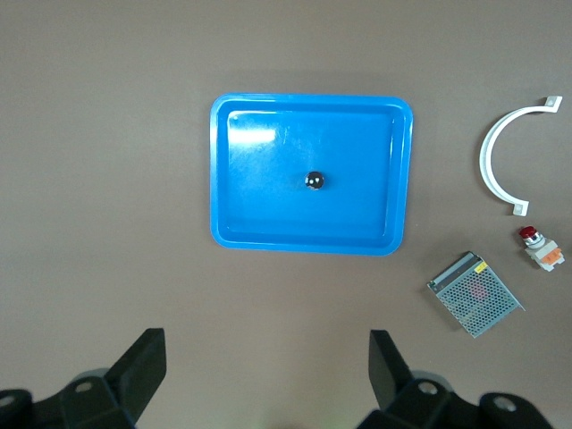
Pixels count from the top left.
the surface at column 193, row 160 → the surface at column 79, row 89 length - 9.3 in
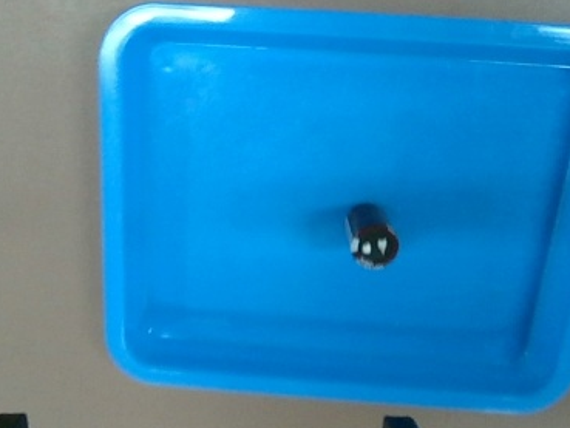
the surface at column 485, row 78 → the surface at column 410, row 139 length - 2.4 in
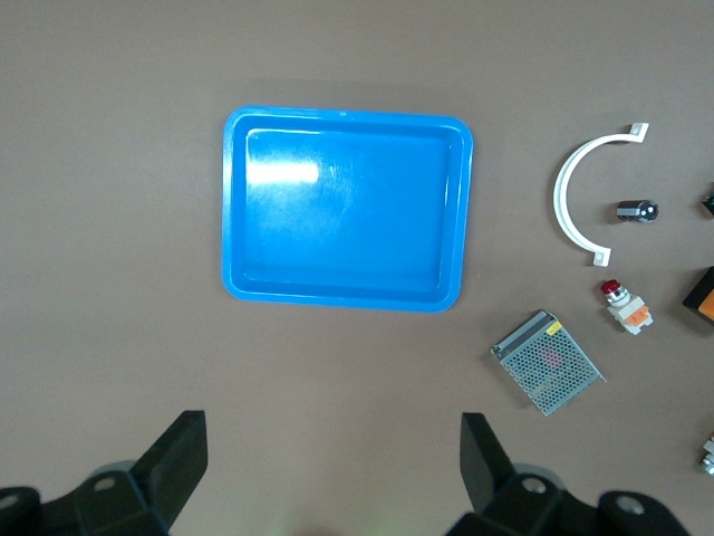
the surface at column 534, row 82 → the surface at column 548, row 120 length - 2.1 in
